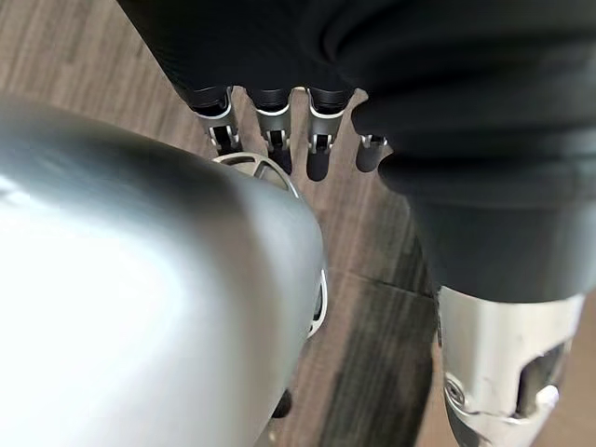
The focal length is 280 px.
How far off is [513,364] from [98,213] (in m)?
0.103

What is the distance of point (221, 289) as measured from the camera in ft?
0.249

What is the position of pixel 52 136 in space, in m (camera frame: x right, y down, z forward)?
(-0.061, -0.023, 0.067)

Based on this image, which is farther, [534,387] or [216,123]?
[216,123]

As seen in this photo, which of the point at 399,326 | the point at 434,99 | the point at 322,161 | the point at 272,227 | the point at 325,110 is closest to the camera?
the point at 434,99

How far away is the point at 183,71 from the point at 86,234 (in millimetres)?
60

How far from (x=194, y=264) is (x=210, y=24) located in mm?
58

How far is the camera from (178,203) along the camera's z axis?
76mm

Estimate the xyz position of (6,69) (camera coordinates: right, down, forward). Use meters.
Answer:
(-0.704, -0.383, 0.649)

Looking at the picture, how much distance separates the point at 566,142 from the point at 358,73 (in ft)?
0.135

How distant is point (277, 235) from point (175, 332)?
4.5 centimetres

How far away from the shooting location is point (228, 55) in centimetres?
7.7

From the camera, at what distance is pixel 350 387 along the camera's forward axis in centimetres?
65.8

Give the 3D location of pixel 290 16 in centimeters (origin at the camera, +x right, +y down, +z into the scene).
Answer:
(-0.3, -4.5, 5.8)

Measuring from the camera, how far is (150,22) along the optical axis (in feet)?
0.233

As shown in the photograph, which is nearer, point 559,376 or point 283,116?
point 559,376

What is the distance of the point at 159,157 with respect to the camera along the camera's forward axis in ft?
0.269

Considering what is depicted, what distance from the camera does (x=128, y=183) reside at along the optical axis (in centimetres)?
7.1

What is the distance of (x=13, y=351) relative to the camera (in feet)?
0.167

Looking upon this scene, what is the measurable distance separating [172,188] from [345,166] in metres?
0.615

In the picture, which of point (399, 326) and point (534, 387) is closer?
point (534, 387)

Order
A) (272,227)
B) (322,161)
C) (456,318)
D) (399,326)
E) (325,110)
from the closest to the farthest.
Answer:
(456,318) < (272,227) < (325,110) < (322,161) < (399,326)

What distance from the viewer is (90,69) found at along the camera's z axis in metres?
0.651
